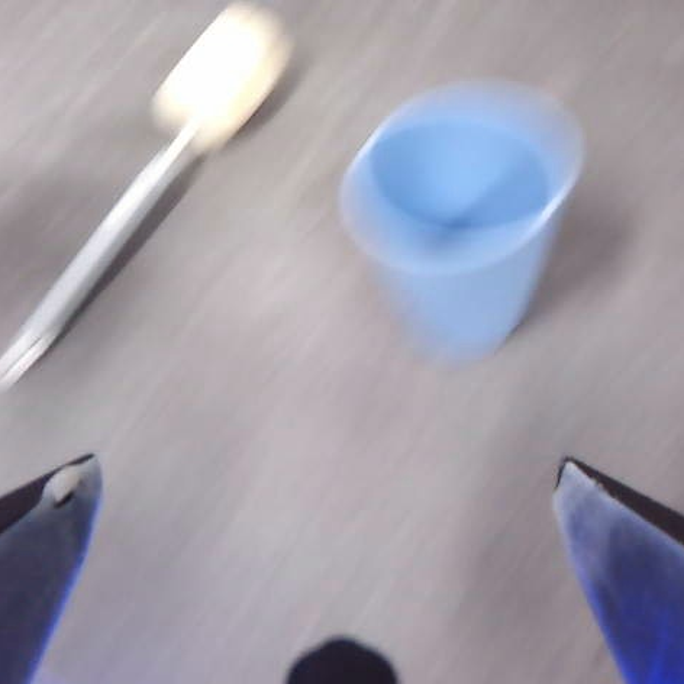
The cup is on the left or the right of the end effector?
Should be right.

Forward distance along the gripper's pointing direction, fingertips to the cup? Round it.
8 inches more.

